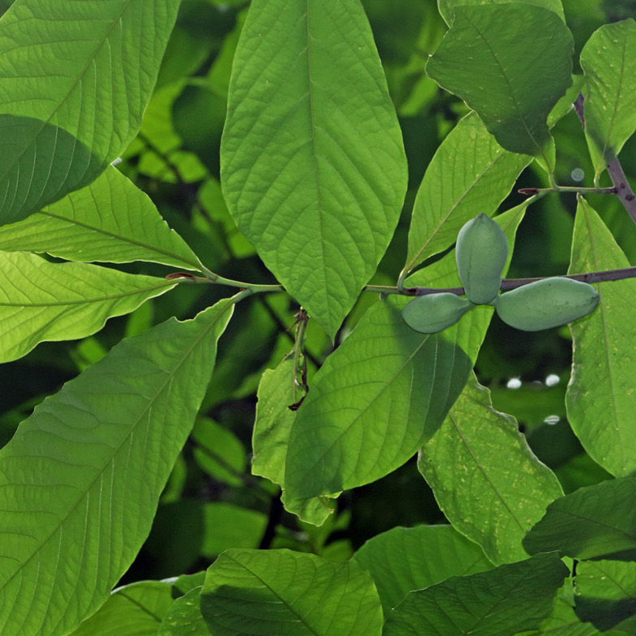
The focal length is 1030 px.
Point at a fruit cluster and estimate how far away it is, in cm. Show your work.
Pixel: (488, 282)
Edge pixels: (413, 299), (597, 299)
Apparent size = 597 - 413 = 184 px
Physical size ≈ 10.4 cm
Distance = focal length · physical size / apparent size = 1030 · 10.4 / 184 = 58.2 cm
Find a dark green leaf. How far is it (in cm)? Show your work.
Pixel: (371, 405)
Edge pixels: (289, 496), (456, 325)
Apparent size = √((456 - 289)² + (496 - 325)²) = 239 px
Physical size ≈ 14.2 cm
Distance = focal length · physical size / apparent size = 1030 · 14.2 / 239 = 61.2 cm
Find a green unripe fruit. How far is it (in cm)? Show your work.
Pixel: (546, 303)
Edge pixels: (496, 311), (598, 296)
Apparent size = √((598 - 496)² + (311 - 296)²) = 103 px
Physical size ≈ 5.8 cm
Distance = focal length · physical size / apparent size = 1030 · 5.8 / 103 = 58.0 cm
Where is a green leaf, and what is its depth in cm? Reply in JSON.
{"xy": [72, 492], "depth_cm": 59.2}
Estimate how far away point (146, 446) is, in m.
0.615
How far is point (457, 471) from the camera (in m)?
0.680
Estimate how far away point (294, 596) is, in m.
0.590
